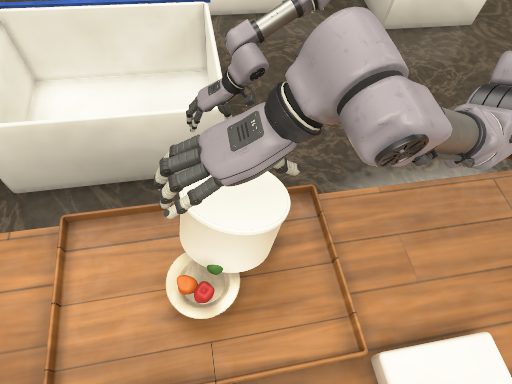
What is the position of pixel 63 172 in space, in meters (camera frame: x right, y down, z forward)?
(-0.931, -0.094, 1.736)

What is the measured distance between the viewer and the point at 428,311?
785mm

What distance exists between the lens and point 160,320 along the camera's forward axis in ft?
2.39

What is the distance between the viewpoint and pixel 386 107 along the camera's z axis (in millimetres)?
271

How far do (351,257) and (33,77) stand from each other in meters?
2.22

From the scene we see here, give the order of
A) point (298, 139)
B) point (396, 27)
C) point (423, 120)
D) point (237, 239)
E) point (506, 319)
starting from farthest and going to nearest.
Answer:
point (396, 27)
point (506, 319)
point (237, 239)
point (298, 139)
point (423, 120)

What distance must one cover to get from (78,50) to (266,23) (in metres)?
1.64

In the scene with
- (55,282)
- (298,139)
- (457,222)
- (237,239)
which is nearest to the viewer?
(298,139)

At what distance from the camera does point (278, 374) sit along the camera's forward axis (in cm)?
69.9

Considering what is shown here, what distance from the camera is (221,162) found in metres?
0.37

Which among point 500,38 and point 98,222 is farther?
point 500,38

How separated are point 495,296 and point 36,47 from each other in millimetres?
2380

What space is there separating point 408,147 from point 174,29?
82.03 inches

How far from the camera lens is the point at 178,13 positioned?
1.99 meters

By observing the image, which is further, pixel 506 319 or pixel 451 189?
pixel 451 189

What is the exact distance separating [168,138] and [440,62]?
6.907 ft

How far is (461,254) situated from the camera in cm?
86.3

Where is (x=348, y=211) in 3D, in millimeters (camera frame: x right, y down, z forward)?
(233, 49, 904)

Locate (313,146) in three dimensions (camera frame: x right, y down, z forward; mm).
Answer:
(338, -268, 2111)

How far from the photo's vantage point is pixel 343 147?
2123mm

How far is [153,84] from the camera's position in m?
2.25

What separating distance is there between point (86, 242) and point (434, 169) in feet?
6.31

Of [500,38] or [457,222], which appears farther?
[500,38]
